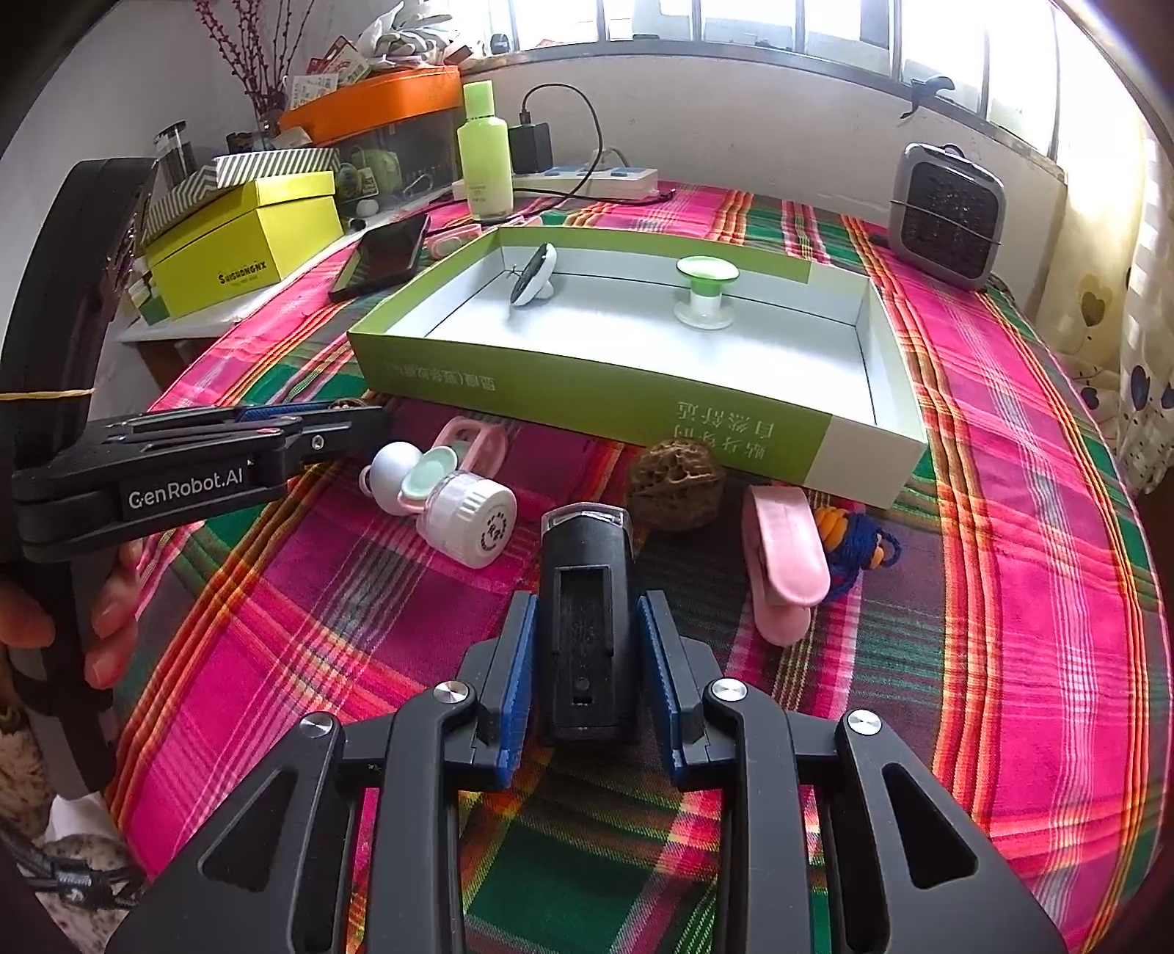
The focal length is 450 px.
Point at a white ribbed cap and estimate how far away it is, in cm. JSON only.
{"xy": [470, 514], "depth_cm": 12.4}
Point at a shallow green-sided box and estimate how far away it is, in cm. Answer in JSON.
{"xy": [548, 369], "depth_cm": 15.5}
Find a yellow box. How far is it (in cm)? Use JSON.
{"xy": [242, 243], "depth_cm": 33.4}
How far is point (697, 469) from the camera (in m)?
0.13
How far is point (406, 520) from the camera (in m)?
0.16
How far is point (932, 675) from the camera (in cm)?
10.2
